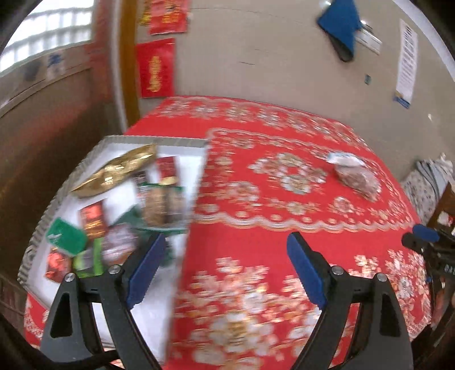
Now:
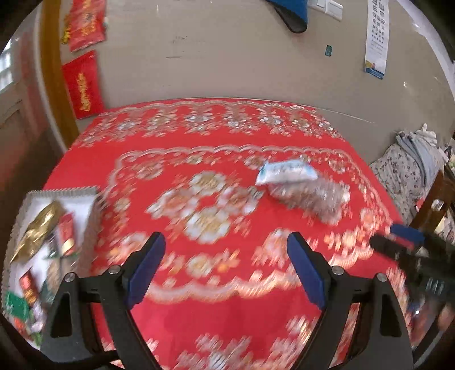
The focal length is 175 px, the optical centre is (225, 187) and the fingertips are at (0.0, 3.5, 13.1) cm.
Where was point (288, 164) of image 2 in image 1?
[345, 154]
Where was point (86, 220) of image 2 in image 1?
[197, 163]
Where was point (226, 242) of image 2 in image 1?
[310, 197]
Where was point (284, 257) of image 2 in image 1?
[347, 213]
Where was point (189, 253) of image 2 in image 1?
[287, 199]
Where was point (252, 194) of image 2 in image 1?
[320, 172]
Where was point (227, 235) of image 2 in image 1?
[310, 193]
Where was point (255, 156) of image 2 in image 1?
[317, 151]
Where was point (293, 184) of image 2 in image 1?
[349, 167]
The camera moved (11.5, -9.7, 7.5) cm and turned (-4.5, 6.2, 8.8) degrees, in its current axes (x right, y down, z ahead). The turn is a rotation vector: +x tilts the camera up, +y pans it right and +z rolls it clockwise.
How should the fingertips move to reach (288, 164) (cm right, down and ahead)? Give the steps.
Same point in image 1: (345, 154)
Lens distortion: too large to triangulate
Estimated depth ≈ 24.7 cm
Right of the camera ≈ 9.4 cm
Down from the camera ≈ -3.5 cm
Offset = (right, down, depth) - fingertips = (9.4, -3.5, 24.7) - (0.0, 3.5, 13.1) = (9.4, -7.0, 11.6) cm
Would closing now pinch that exact spot? no
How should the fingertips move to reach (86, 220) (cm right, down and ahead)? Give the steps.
Same point in image 1: (197, 163)
Lens distortion: too large to triangulate
Estimated depth ≈ 17.3 cm
Right of the camera ≈ -18.1 cm
Down from the camera ≈ 4.3 cm
Offset = (right, down, depth) - fingertips = (-18.1, 4.3, 17.3) - (0.0, 3.5, 13.1) = (-18.1, 0.8, 4.2) cm
Would closing now pinch that exact spot? no
